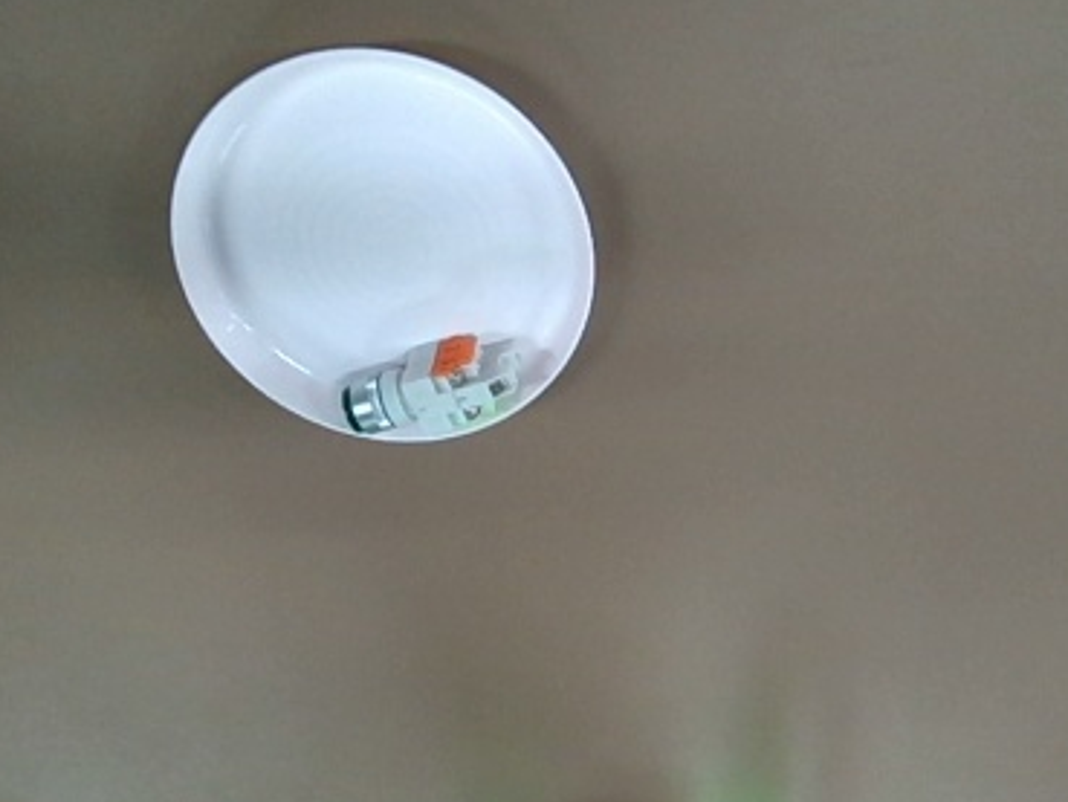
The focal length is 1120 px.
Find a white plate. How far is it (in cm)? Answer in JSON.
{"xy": [371, 209], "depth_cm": 49.7}
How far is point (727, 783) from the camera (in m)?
0.72
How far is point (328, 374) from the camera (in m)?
0.54
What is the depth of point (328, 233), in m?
0.50
